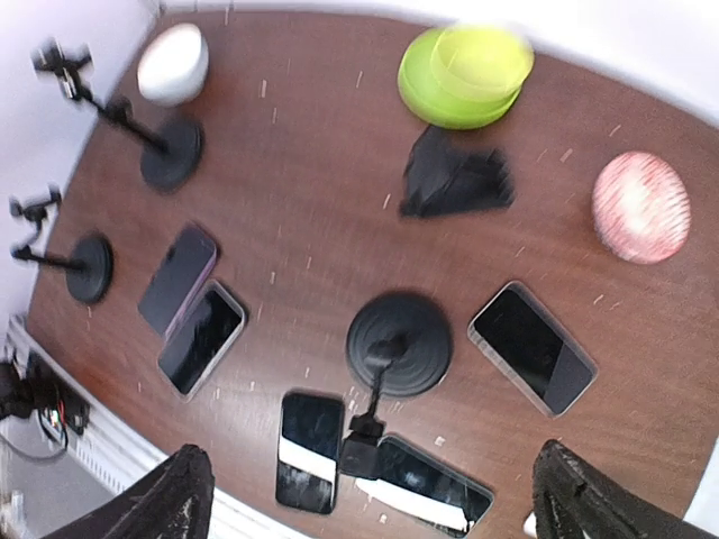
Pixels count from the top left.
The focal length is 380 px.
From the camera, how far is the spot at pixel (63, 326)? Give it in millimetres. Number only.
498
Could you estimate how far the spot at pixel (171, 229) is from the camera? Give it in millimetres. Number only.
477
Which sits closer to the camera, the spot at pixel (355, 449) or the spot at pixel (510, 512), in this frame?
spot at pixel (355, 449)
